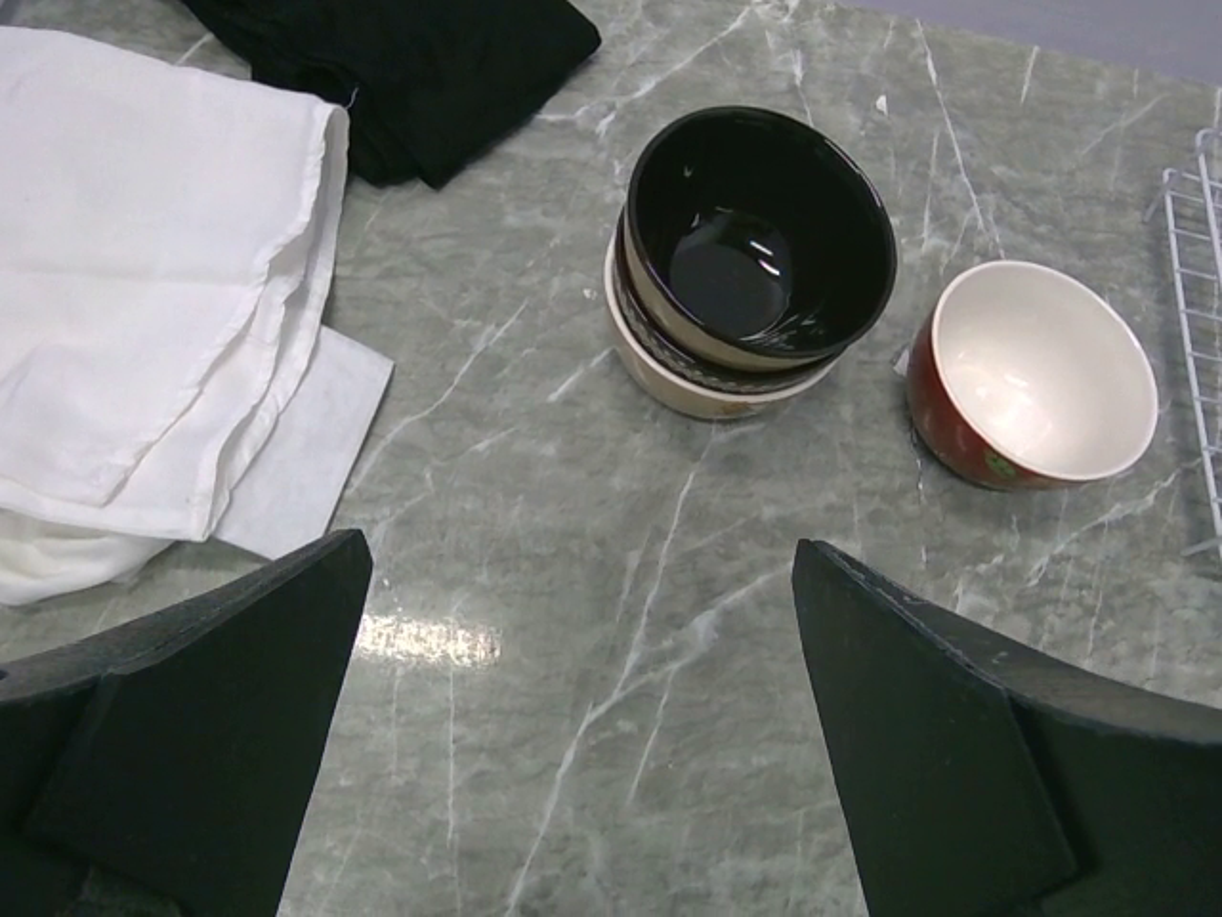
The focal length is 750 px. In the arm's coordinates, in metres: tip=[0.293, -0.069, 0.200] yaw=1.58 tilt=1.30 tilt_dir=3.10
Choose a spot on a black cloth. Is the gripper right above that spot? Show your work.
Black cloth: pixel (434, 77)
Where the gripper would land: (512, 677)
Gap right in the image ≈ -0.066 m
Gap up in the image ≈ 0.305 m
Image right, in the arm's axes = (cos(yaw), sin(yaw)) = (cos(1.58), sin(1.58)) = (-0.009, 1.000)
Image up, in the arm's axes = (-sin(yaw), cos(yaw)) = (-1.000, -0.009)
Move = gap right · image right + gap up · image up = -0.066 · (-0.009, 1.000) + 0.305 · (-1.000, -0.009) = (-0.304, -0.069) m
New position = tip + move = (0.293, -0.069) + (-0.304, -0.069) = (-0.011, -0.138) m
Distance to move = √((-0.304)² + (-0.069)²) = 0.312 m
Lined up (within 0.02 m)? 0.312 ≥ 0.02, so no
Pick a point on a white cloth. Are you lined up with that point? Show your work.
White cloth: pixel (172, 195)
Where the gripper would land: (512, 677)
Gap right in the image ≈ -0.170 m
Gap up in the image ≈ 0.198 m
Image right, in the arm's axes = (cos(yaw), sin(yaw)) = (cos(1.58), sin(1.58)) = (-0.009, 1.000)
Image up, in the arm's axes = (-sin(yaw), cos(yaw)) = (-1.000, -0.009)
Move = gap right · image right + gap up · image up = -0.170 · (-0.009, 1.000) + 0.198 · (-1.000, -0.009) = (-0.196, -0.172) m
New position = tip + move = (0.293, -0.069) + (-0.196, -0.172) = (0.097, -0.241) m
Distance to move = √((-0.196)² + (-0.172)²) = 0.261 m
Lined up (within 0.02 m)? 0.261 ≥ 0.02, so no
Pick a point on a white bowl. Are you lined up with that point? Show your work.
White bowl: pixel (673, 390)
Where the gripper would land: (512, 677)
Gap right in the image ≈ 0.057 m
Gap up in the image ≈ 0.115 m
Image right, in the arm's axes = (cos(yaw), sin(yaw)) = (cos(1.58), sin(1.58)) = (-0.009, 1.000)
Image up, in the arm's axes = (-sin(yaw), cos(yaw)) = (-1.000, -0.009)
Move = gap right · image right + gap up · image up = 0.057 · (-0.009, 1.000) + 0.115 · (-1.000, -0.009) = (-0.116, 0.056) m
New position = tip + move = (0.293, -0.069) + (-0.116, 0.056) = (0.177, -0.013) m
Distance to move = √((-0.116)² + 0.056²) = 0.129 m
Lined up (within 0.02 m)? 0.129 ≥ 0.02, so no
